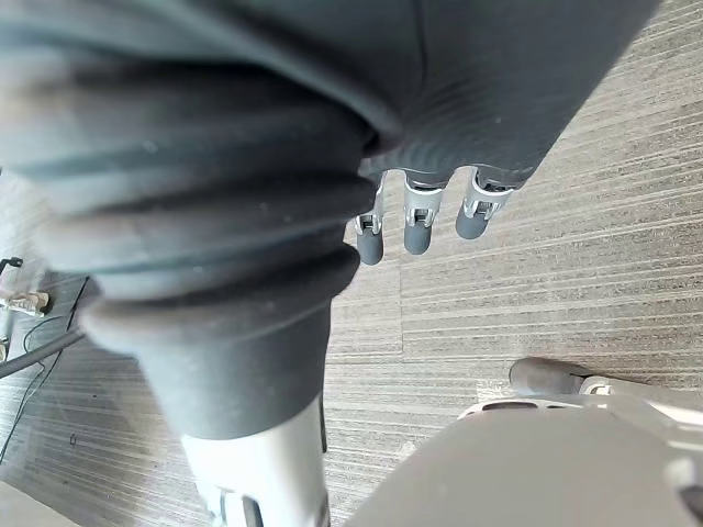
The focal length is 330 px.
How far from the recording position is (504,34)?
60 mm

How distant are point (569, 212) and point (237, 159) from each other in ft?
2.151

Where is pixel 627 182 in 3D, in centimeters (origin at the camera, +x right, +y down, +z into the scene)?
(45.8, -15.2, 53.0)

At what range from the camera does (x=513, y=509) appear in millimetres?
98

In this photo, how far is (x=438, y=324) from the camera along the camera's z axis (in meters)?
0.652

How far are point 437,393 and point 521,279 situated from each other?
0.861ft

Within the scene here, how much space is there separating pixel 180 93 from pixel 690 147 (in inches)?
29.04

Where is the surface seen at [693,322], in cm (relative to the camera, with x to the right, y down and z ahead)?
(50.9, 6.5, 47.3)

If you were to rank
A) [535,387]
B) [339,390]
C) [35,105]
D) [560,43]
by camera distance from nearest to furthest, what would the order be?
[35,105]
[560,43]
[535,387]
[339,390]

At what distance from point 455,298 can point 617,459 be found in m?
0.545

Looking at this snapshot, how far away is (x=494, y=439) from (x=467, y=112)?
11.6cm

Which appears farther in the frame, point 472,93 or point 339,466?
point 339,466

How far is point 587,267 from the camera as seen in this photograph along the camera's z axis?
542mm

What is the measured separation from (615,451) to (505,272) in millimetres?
528

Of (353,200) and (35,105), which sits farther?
(353,200)

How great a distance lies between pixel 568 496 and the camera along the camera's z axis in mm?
99

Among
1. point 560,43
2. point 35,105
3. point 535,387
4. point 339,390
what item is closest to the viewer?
point 35,105

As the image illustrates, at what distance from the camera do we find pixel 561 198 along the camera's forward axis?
572mm

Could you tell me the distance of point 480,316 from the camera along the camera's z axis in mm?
614

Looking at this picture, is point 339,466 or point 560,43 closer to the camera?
point 560,43

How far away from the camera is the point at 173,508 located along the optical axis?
0.966 m

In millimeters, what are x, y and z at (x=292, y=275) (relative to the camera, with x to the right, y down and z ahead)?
(-9, 0, 61)

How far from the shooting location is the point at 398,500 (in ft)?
0.363
